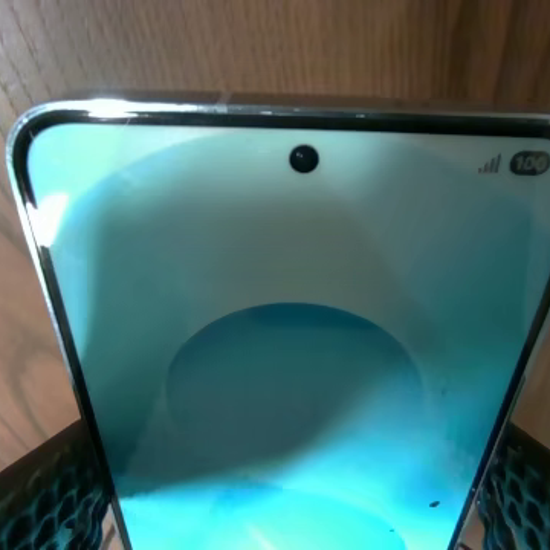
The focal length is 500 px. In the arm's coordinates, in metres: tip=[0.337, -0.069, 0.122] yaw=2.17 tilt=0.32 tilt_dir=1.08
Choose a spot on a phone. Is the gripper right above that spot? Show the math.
Phone: at (301, 260)
Spot straight below the gripper: (281, 451)
Gap right in the image ≈ 0.003 m
Gap up in the image ≈ 0.045 m
Image right, in the arm's axes = (cos(yaw), sin(yaw)) = (cos(2.17), sin(2.17)) = (-0.564, 0.826)
Image up, in the arm's axes = (-sin(yaw), cos(yaw)) = (-0.826, -0.564)
Move = gap right * image right + gap up * image up = 0.003 * (-0.564, 0.826) + 0.045 * (-0.826, -0.564) = (-0.039, -0.023) m
Target = tip + move = (0.337, -0.069) + (-0.039, -0.023) = (0.298, -0.092) m
Length of the move = sqrt((-0.039)^2 + (-0.023)^2) = 0.045 m
Lined up (within 0.02 m)? 0.045 >= 0.02, so no
